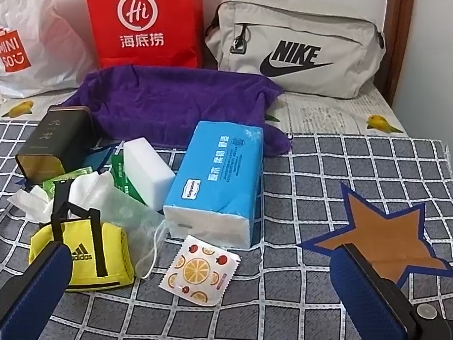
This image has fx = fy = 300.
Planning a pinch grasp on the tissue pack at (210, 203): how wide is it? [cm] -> 8.8 cm.
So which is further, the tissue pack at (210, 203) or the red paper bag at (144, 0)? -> The red paper bag.
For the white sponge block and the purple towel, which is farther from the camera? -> The purple towel.
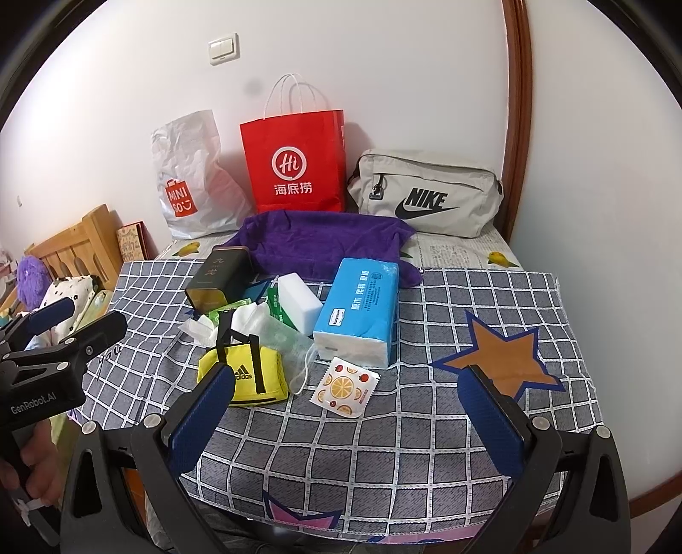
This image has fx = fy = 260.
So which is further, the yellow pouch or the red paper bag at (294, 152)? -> The red paper bag.
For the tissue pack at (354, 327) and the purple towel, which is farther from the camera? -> The purple towel.
